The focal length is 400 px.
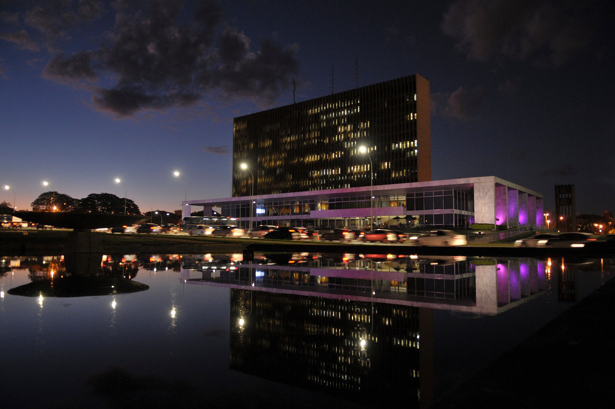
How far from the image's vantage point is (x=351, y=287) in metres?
11.1

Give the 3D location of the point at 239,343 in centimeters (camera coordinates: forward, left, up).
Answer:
(568, 95, -195)

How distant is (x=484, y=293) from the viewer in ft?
33.8

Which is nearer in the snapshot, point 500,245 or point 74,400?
point 74,400

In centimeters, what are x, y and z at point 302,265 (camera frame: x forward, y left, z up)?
(1819, 22, -275)

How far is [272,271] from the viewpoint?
1516 centimetres

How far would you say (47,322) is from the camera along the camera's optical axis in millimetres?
6844

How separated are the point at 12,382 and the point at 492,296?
9.55m

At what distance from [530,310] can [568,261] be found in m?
14.0

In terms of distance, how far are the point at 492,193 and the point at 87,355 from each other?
73081 millimetres

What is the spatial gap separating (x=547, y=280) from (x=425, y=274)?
3844 mm

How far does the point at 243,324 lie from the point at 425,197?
7724 centimetres

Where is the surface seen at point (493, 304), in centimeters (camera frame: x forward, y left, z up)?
(884, -408, -219)

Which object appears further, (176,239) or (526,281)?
(176,239)

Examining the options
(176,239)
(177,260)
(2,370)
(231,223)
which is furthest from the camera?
(231,223)

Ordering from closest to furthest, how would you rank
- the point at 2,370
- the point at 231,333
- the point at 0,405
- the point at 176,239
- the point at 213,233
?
the point at 0,405, the point at 2,370, the point at 231,333, the point at 176,239, the point at 213,233

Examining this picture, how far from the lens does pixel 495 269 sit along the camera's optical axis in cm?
1634

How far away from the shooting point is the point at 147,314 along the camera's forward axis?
7.56 meters

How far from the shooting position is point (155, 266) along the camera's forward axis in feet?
56.5

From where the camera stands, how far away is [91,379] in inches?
167

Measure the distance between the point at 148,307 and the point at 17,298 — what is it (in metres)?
3.30

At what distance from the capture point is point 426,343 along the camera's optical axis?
18.6 ft

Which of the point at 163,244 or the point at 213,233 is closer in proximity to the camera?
the point at 163,244
